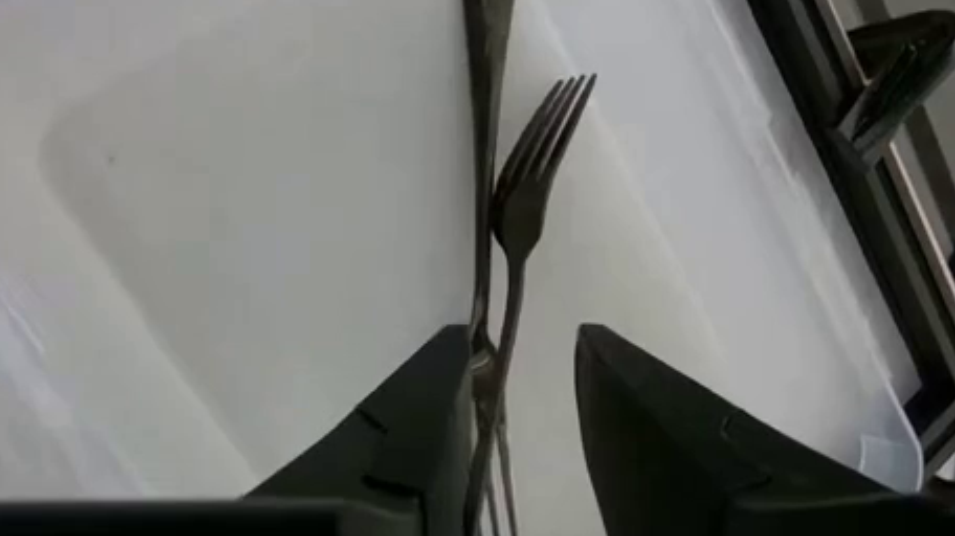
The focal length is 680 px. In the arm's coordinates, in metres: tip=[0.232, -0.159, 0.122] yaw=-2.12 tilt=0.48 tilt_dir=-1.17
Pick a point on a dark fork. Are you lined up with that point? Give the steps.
Dark fork: at (545, 141)
Where the gripper would land: (399, 311)
Gap right in the image ≈ 0.052 m
Gap up in the image ≈ 0.061 m
Image right, in the arm's axes = (cos(yaw), sin(yaw)) = (cos(-2.12), sin(-2.12)) = (-0.522, -0.853)
Image up, in the arm's axes = (-sin(yaw), cos(yaw)) = (0.853, -0.522)
Move = gap right × image right + gap up × image up = 0.052 × (-0.522, -0.853) + 0.061 × (0.853, -0.522) = (0.025, -0.076) m
Target = tip + move = (0.232, -0.159) + (0.025, -0.076) = (0.257, -0.235) m
Distance to move = √(0.025² + (-0.076)²) = 0.080 m
Lined up (within 0.02 m)? 0.080 ≥ 0.02, so no
